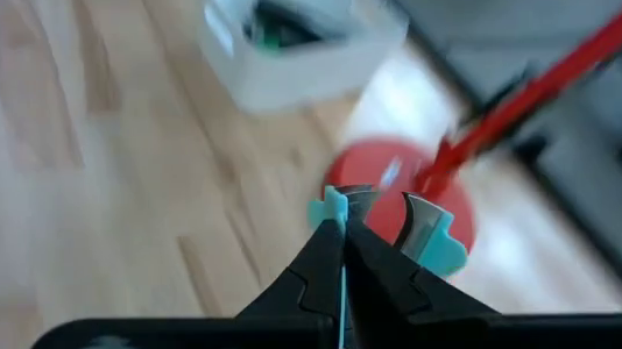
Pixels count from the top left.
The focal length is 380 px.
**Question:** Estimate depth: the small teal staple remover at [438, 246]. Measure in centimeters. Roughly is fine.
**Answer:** 13 cm.

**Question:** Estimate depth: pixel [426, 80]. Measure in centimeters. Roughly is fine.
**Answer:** 51 cm.

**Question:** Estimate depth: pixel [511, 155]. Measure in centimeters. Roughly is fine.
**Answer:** 47 cm.

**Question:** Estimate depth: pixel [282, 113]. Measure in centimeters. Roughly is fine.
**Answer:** 39 cm.

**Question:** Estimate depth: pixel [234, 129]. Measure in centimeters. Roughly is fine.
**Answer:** 36 cm.

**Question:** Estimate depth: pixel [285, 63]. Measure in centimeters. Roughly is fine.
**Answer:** 32 cm.

